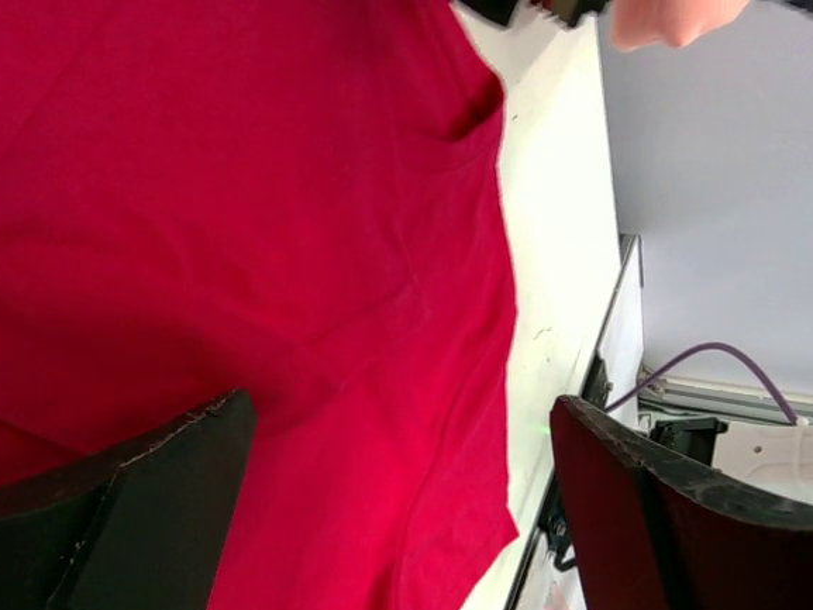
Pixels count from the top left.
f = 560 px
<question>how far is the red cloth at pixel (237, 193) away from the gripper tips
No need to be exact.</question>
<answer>3 inches</answer>
